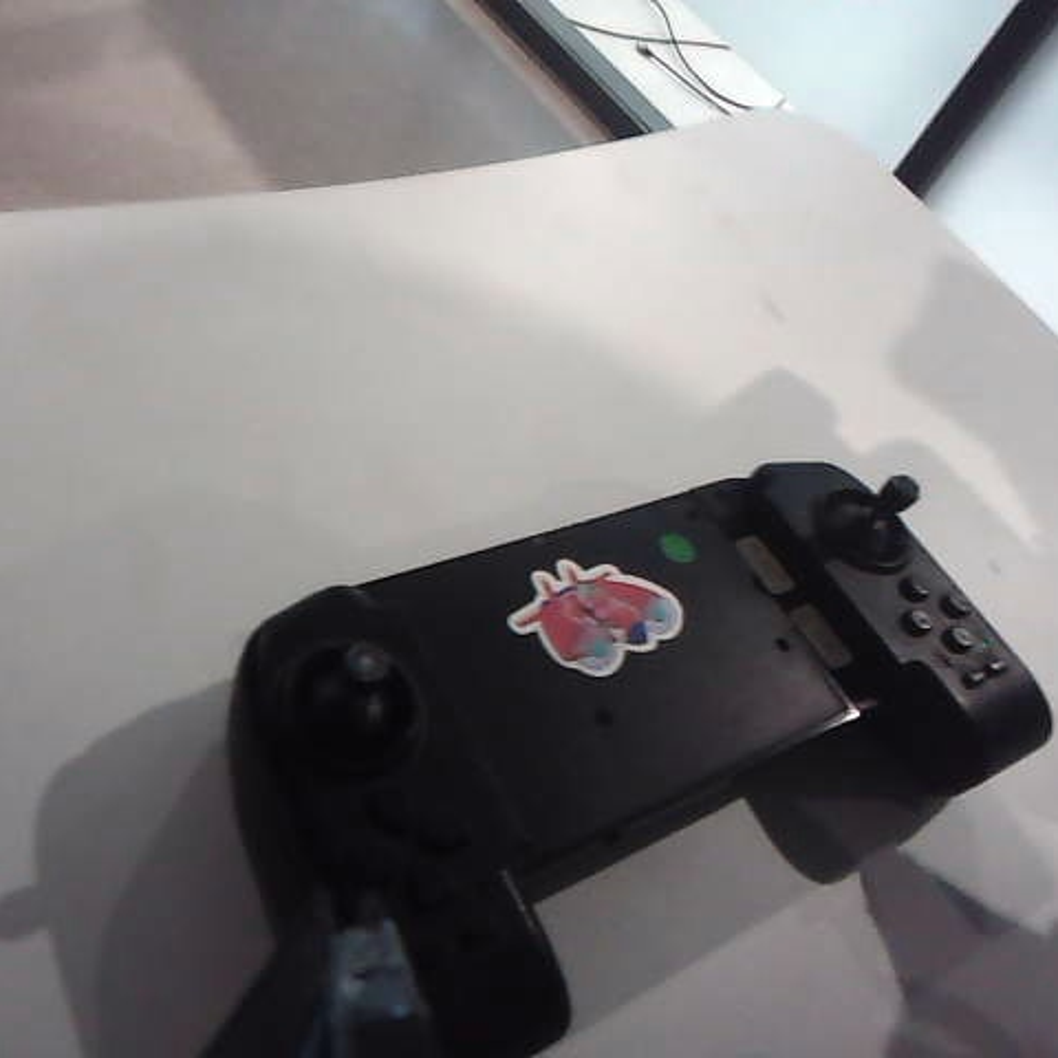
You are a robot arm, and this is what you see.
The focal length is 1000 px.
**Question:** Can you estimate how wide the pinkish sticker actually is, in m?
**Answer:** 0.036 metres

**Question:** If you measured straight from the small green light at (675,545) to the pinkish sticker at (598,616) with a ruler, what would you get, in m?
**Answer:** Close to 0.041 metres.

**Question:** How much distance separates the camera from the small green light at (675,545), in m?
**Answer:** It's 0.291 metres away.

